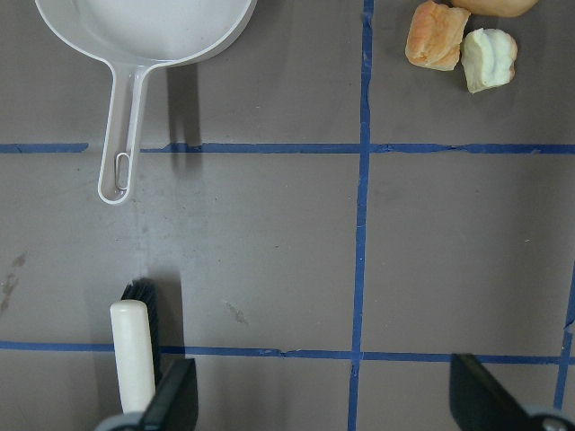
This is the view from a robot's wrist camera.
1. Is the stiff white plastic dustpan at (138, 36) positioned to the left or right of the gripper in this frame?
left
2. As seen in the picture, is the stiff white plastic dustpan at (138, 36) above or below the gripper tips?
above
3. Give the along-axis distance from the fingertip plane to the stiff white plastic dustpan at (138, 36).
300 mm
